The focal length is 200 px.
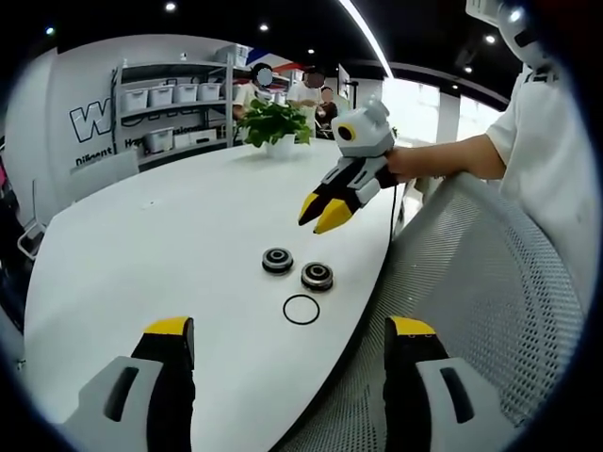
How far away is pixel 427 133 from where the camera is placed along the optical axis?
410.1 cm

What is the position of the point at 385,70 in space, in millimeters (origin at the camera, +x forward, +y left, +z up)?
(3421, -2204, 4001)

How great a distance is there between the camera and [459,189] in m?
0.230

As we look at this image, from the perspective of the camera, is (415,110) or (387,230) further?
(415,110)

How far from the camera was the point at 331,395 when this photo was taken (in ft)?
0.466

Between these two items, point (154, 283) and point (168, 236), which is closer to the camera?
point (154, 283)

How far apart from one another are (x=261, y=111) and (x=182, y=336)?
38.62 inches

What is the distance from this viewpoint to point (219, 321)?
20.0 centimetres

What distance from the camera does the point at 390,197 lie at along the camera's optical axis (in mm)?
564

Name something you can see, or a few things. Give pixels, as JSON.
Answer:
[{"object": "mesh chair", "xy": [453, 282]}]

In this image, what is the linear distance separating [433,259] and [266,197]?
411mm

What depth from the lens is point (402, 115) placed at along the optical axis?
4267 mm

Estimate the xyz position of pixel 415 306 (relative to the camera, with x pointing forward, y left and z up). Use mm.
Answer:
(189, -135, -89)

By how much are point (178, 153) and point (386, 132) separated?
2865mm

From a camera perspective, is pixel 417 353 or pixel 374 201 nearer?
pixel 417 353

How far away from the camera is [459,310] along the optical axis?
128 millimetres

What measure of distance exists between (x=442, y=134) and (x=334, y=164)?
5276 mm

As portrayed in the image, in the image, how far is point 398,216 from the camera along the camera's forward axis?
0.462 metres
